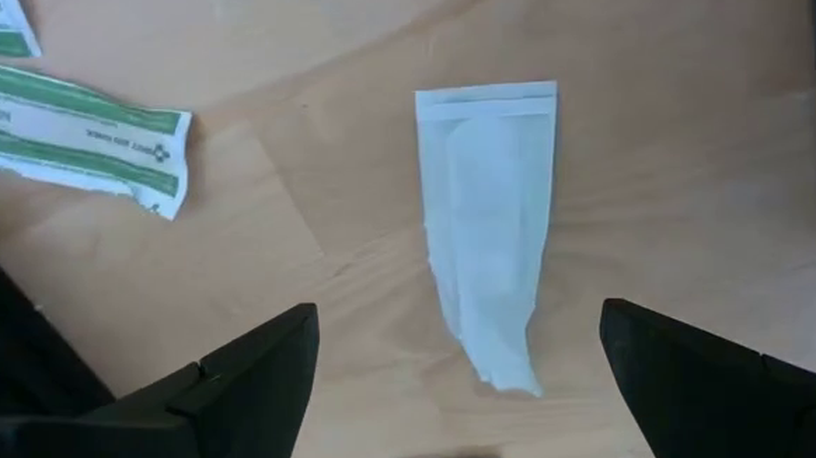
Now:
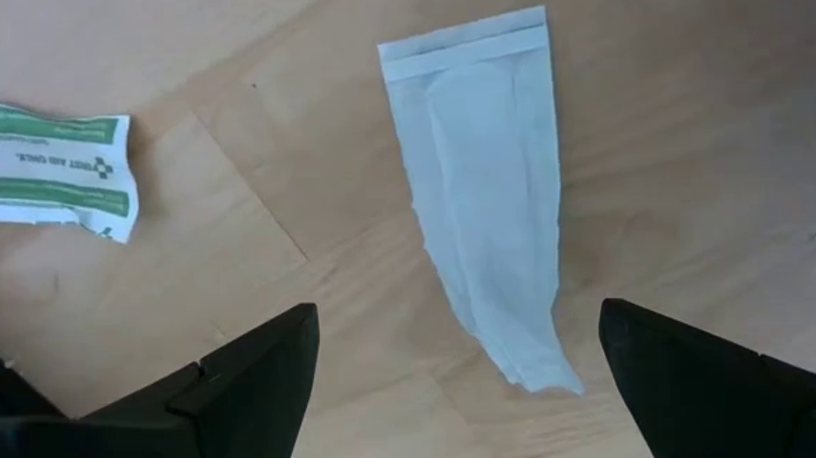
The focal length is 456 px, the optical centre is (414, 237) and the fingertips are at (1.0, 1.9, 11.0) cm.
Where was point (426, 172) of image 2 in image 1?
[440, 198]
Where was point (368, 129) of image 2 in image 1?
[395, 156]
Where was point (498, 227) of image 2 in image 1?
[491, 251]
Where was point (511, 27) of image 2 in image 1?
[526, 94]
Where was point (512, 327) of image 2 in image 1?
[491, 335]
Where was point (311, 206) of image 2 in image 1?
[336, 211]
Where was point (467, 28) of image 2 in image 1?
[490, 89]
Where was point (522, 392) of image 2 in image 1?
[490, 390]
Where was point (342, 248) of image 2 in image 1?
[356, 249]
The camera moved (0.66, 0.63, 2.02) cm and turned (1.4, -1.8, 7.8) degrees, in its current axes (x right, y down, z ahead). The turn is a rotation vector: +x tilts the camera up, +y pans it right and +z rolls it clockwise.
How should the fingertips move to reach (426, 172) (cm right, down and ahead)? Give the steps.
Same point in image 1: (440, 198)
Lens distortion: small
Corrected for the turn = (440, 198) rotated by (-1.4, 1.8, -7.8) degrees = (450, 205)
Disparity in y = 205 - 172 = 33 px
Pixels from centre = 205 - 237 = -32 px
Depth = (focal length * move down - pixels from centre * move ahead) / disparity = (456 * 0.63 - (-32) * 2.02) / 33 = (287.28 - (-64.64)) / 33 = 351.92 / 33 = 10.7 cm
Right of the camera = (x - centre x) * depth / focal length = (426 - 414) * 10.7 / 456 = 0.3 cm
Down from the camera = (y - centre y) * depth / focal length = (172 - 237) * 10.7 / 456 = -1.5 cm
From the fingertips = (right, down, depth) - fingertips = (0.3, -1.5, 10.7) - (1.0, 1.9, 11.0) = (-0.7, -3.4, -0.3) cm
Would closing now pinch that exact spot? no
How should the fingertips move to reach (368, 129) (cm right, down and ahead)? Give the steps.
Same point in image 1: (395, 156)
Lens distortion: small
Corrected for the turn = (395, 156) rotated by (-1.4, 1.8, -7.8) degrees = (399, 170)
Disparity in y = 170 - 129 = 41 px
Pixels from centre = 170 - 237 = -67 px
Depth = (focal length * move down - pixels from centre * move ahead) / disparity = (456 * 0.63 - (-67) * 2.02) / 41 = (287.28 - (-135.34)) / 41 = 422.62 / 41 = 10.3 cm
Right of the camera = (x - centre x) * depth / focal length = (368 - 414) * 10.3 / 456 = -1.0 cm
Down from the camera = (y - centre y) * depth / focal length = (129 - 237) * 10.3 / 456 = -2.4 cm
From the fingertips = (right, down, depth) - fingertips = (-1.0, -2.4, 10.3) - (1.0, 1.9, 11.0) = (-2.0, -4.3, -0.7) cm
Would closing now pinch that exact spot? no
